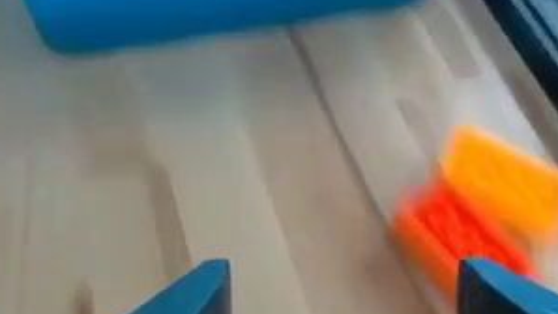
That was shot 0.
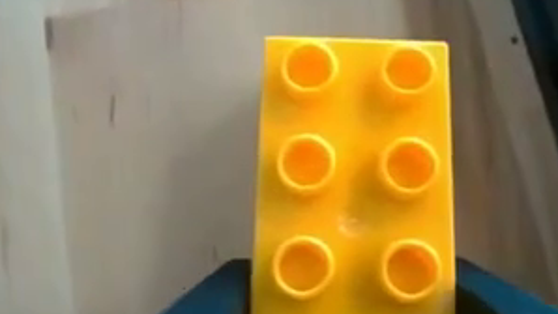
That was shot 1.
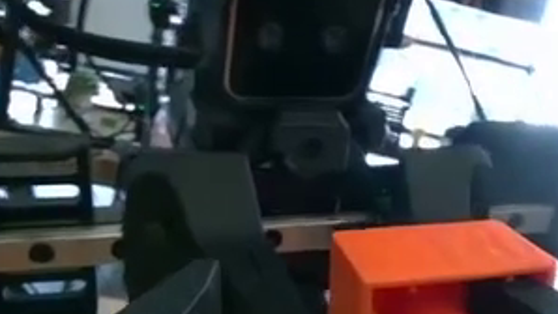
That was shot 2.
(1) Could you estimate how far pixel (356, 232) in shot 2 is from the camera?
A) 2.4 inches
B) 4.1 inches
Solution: B)
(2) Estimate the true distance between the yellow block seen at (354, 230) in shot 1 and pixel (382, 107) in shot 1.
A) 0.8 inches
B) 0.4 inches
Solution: A)
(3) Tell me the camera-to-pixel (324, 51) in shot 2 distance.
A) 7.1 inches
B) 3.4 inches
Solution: A)
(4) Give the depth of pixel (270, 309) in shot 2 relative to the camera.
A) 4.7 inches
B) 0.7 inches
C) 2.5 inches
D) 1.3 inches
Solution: A)
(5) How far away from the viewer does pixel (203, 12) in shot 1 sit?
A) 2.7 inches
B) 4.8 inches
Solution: B)
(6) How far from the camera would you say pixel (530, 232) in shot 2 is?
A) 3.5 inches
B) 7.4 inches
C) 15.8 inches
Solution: B)
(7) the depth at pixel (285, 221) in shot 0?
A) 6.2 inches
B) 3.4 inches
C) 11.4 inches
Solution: C)
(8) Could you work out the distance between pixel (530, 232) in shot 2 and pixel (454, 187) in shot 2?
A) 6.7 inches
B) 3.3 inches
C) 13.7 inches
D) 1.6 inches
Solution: D)
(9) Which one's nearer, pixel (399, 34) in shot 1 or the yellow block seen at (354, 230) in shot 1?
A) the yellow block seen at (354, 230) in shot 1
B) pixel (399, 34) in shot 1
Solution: A)
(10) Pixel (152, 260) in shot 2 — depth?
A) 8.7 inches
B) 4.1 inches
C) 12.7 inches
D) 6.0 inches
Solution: D)
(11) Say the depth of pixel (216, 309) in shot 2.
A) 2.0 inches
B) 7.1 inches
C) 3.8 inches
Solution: C)
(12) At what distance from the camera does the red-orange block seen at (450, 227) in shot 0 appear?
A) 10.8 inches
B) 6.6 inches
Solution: A)
